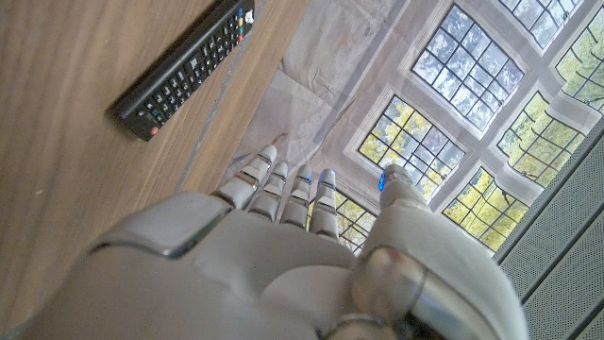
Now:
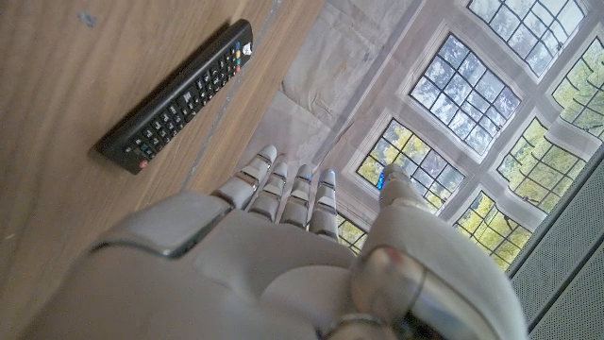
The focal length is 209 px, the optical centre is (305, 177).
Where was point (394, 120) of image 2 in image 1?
[395, 96]
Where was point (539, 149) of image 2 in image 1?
[539, 124]
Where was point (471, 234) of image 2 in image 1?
[469, 209]
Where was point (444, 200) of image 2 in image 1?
[444, 177]
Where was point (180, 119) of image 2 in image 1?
[187, 86]
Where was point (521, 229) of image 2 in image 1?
[518, 203]
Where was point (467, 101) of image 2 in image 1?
[470, 75]
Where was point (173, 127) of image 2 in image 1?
[181, 95]
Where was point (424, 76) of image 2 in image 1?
[426, 49]
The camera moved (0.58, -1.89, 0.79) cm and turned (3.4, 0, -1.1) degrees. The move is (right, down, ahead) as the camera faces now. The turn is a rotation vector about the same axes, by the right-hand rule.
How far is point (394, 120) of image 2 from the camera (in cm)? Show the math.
Same point in image 1: (395, 96)
Lens distortion: small, but non-square pixels can throw off triangulation
Depth ~ 55.4 cm
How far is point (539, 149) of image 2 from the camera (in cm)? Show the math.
Same point in image 1: (539, 124)
Lens distortion: small
With the camera's turn undone = (539, 124) rotated by (-3.4, 0, 1.1) degrees = (537, 141)
Shift in y = 141 - 149 = -8 px, too small to triangulate
Depth ~ 61.1 cm
